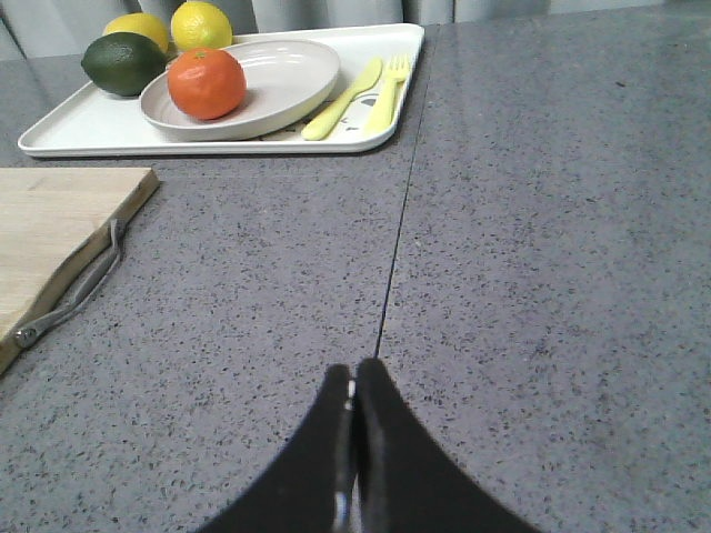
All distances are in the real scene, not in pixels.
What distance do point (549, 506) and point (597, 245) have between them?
0.548 ft

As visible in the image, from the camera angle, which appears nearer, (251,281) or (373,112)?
(251,281)

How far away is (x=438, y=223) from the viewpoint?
0.369 meters

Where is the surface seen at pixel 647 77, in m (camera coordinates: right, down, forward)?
(0.258, -0.154, 0.483)

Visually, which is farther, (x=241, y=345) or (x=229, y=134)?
(x=229, y=134)

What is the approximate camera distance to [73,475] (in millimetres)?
264

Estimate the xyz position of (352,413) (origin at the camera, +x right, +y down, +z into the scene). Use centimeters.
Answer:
(0.0, 2.7, 9.1)

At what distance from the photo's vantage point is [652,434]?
238mm

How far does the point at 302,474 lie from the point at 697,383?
0.808 ft

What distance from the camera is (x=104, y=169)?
0.461 metres

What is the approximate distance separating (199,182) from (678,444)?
0.373 m

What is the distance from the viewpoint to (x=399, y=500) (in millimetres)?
66

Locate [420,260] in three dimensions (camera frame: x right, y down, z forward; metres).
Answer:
(0.043, 0.004, 0.344)

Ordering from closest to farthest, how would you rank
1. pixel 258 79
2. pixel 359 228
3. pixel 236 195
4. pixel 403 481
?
pixel 403 481, pixel 359 228, pixel 236 195, pixel 258 79

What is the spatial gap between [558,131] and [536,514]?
308mm

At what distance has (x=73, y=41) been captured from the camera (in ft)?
2.511

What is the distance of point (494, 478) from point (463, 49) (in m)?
0.476

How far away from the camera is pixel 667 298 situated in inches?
11.58

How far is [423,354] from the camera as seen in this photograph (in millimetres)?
288

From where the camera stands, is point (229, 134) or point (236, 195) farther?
point (229, 134)

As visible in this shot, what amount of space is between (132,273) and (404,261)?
186 mm

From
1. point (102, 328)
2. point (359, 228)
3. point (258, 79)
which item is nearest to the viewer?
point (102, 328)

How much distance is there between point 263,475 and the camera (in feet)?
0.244
